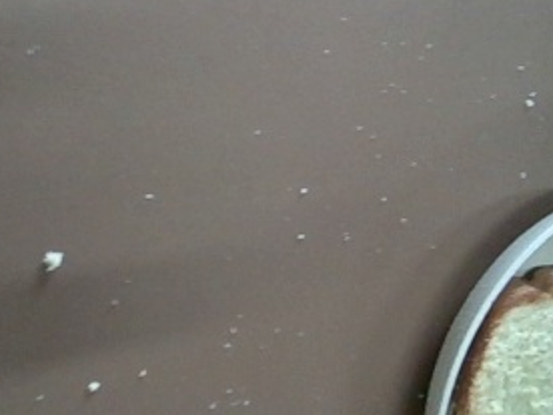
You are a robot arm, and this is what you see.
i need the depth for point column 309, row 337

Roughly 32.3 cm.

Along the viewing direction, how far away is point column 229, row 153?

28.2 cm or so.

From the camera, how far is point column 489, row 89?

Around 33.7 cm.

